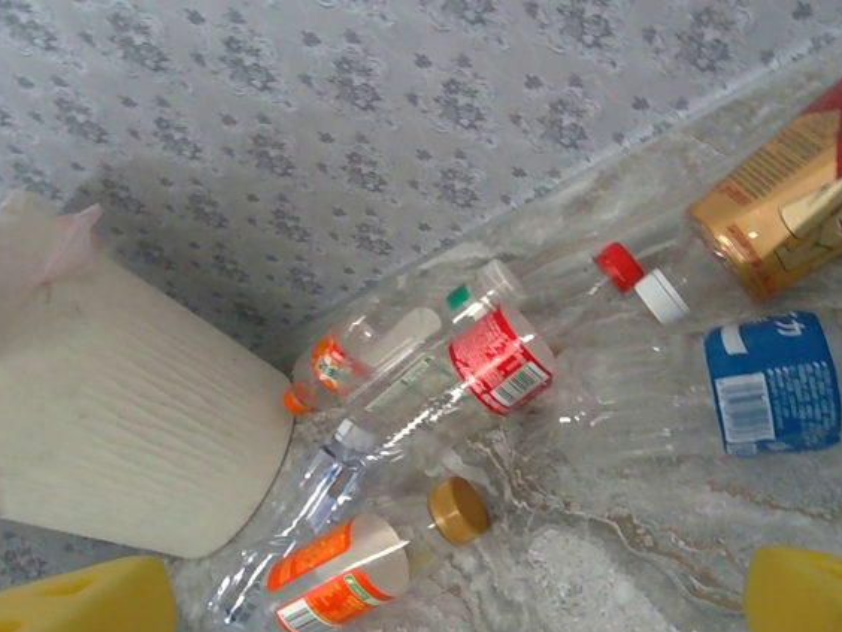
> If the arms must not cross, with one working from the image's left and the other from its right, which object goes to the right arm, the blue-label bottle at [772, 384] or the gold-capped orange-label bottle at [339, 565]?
the blue-label bottle
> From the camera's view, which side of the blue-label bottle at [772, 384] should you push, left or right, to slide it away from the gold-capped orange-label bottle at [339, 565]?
left
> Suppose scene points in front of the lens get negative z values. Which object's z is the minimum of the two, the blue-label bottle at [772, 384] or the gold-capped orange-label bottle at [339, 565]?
the gold-capped orange-label bottle
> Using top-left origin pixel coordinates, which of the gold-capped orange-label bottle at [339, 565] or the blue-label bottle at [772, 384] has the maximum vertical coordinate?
the gold-capped orange-label bottle
